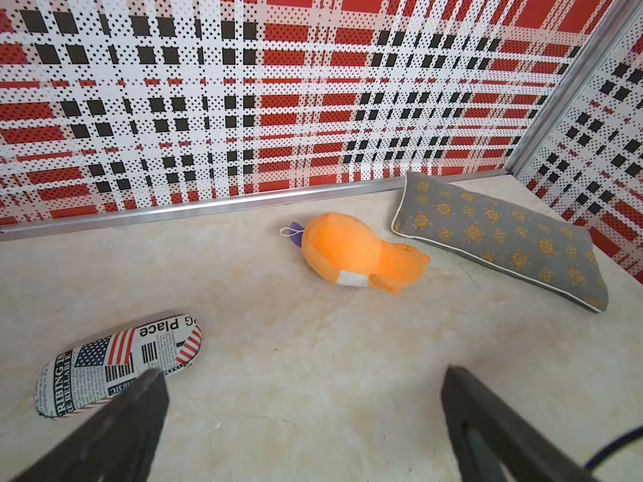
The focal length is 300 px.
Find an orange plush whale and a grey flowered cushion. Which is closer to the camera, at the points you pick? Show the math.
Orange plush whale: at (349, 256), depth ≈ 41.2 cm
Grey flowered cushion: at (510, 238), depth ≈ 52.3 cm
Comparison: 41.2 < 52.3
Closer: orange plush whale
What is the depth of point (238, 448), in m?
0.31
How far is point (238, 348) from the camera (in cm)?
38.3
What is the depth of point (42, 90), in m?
0.38
